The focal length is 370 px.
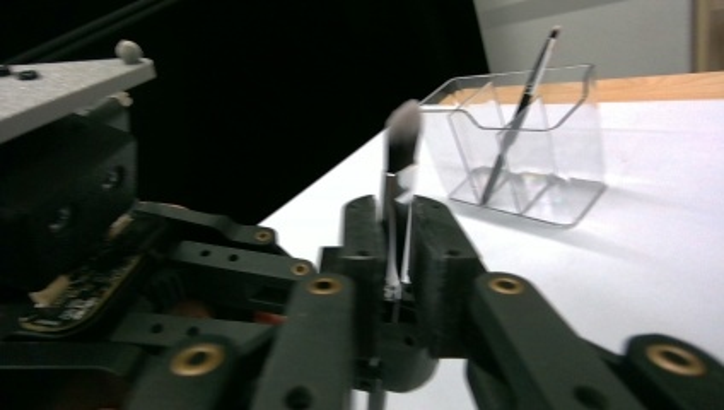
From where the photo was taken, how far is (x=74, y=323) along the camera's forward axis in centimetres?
9.5

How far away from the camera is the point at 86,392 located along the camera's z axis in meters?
0.088

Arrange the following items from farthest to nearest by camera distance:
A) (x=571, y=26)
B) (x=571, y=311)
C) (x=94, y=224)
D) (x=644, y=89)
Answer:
(x=571, y=26), (x=644, y=89), (x=571, y=311), (x=94, y=224)

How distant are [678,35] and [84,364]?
157.8 cm

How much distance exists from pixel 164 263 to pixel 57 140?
0.158 feet

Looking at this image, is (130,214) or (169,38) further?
(169,38)

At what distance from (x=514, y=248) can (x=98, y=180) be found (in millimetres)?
266

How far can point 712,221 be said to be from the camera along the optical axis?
0.761 ft

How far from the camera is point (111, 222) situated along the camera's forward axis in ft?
0.403

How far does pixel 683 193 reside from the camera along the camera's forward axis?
0.843 feet

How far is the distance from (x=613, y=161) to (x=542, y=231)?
0.321ft

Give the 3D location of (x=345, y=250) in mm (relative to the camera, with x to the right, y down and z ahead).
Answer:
(-3, 10, 80)

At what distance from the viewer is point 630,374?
2.14 inches

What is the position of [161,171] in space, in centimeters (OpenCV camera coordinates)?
(-48.4, -8.0, 89.5)

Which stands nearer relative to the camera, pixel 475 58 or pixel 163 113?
pixel 163 113

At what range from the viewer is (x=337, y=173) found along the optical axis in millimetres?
539

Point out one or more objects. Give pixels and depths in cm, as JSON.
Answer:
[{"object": "thin dark brush", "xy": [398, 171], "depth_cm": 8.7}]

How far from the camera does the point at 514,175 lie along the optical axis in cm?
28.1
